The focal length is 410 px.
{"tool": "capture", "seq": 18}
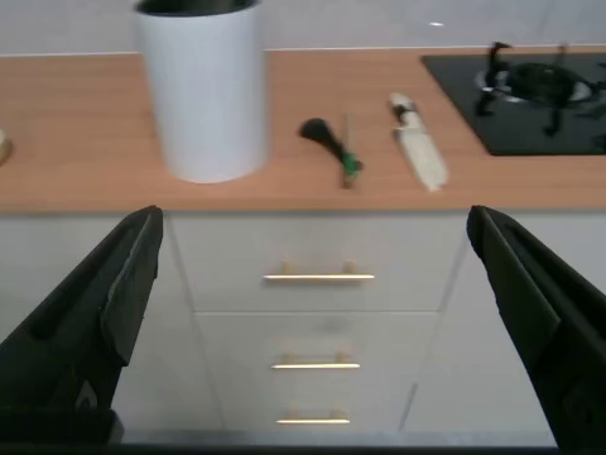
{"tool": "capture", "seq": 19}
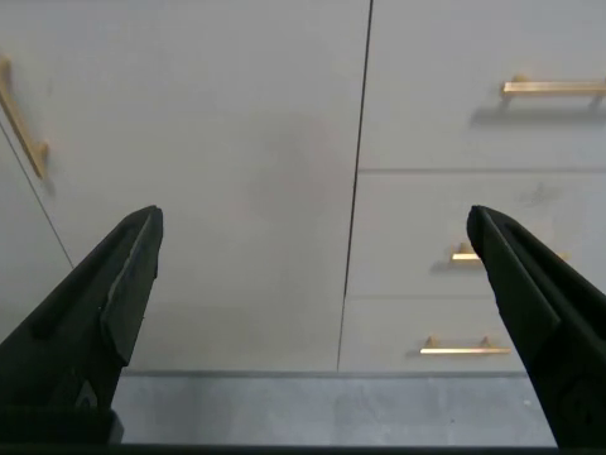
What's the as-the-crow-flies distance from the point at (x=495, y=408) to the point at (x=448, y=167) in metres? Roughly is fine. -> 0.54 meters
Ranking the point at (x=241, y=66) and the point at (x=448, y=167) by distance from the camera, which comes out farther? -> the point at (x=448, y=167)
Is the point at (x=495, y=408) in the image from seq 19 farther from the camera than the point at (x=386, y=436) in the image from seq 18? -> no
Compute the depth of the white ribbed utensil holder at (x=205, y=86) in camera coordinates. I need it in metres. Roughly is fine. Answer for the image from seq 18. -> 0.43 meters
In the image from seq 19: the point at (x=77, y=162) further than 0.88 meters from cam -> no
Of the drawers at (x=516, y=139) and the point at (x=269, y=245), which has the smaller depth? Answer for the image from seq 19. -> the drawers at (x=516, y=139)
